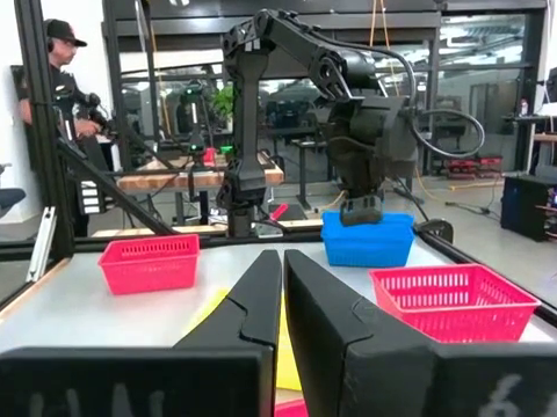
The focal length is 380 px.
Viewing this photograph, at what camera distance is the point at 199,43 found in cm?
364.7

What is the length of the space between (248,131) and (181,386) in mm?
694

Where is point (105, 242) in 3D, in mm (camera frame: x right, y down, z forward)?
(-357, 70, 755)

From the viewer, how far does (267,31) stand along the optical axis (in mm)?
607

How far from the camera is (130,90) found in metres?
3.337

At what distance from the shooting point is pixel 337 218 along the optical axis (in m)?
0.671

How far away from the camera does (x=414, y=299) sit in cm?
50.6

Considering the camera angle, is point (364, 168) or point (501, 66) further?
point (501, 66)

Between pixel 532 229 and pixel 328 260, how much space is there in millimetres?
2989

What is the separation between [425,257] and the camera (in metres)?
0.672

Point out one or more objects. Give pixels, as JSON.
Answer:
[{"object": "person", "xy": [63, 71]}]

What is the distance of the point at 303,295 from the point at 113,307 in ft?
1.700

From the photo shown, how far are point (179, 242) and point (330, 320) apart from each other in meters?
0.615

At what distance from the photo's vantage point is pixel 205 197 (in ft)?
5.538

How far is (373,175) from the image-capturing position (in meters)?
0.486

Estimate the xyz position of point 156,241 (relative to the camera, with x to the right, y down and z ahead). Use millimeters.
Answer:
(-214, 58, 647)

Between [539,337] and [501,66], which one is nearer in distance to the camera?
[539,337]

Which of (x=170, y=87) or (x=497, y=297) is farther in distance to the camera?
(x=170, y=87)
